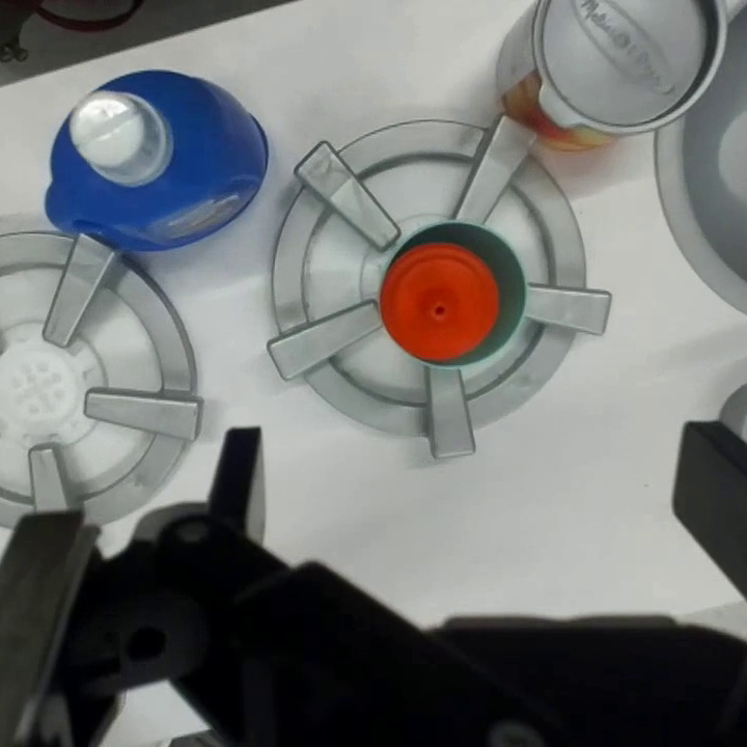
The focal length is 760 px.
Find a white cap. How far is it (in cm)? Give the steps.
Location: (117, 126)
Edge pixels: (84, 98), (159, 173)
Span in the image = √((159 - 84)² + (173 - 98)²) = 106 px
Real span ≈ 2.8 cm
Depth = focal length · real span / span in the image = 760 · 2.8 / 106 = 20.1 cm
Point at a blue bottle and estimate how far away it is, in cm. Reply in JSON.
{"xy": [159, 151], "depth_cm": 21.3}
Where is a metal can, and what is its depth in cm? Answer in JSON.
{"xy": [607, 63], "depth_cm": 26.1}
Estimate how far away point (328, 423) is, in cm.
33.5
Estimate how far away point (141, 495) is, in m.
0.337
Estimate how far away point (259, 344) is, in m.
0.331
